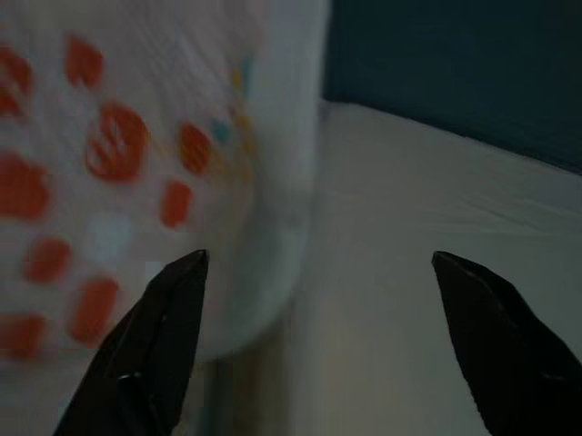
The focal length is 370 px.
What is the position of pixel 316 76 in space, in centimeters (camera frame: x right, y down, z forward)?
(2.7, -15.7, 42.3)

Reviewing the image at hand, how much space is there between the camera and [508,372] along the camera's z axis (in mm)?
74

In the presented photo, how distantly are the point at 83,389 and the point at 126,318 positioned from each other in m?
0.016

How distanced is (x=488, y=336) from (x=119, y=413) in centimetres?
7.5

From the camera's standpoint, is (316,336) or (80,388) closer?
(80,388)

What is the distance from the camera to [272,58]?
1.288 ft

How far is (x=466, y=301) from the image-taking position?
9.2 cm

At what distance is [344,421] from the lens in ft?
1.221

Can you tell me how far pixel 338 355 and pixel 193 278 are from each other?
34.3cm

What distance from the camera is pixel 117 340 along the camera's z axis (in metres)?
0.072

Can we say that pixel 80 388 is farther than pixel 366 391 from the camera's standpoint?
No

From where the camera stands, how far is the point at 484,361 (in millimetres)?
81

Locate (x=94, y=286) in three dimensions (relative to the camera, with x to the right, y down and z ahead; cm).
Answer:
(-9.2, 3.4, 17.0)

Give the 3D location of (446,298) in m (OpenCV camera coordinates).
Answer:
(0.044, 0.024, 0.106)

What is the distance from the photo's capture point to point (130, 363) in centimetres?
6.6

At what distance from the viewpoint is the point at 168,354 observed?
0.076m

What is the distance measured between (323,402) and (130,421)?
1.170 ft

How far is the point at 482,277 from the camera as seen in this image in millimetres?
90

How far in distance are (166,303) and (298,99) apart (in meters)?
0.368

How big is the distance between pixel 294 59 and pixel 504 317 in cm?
37.7
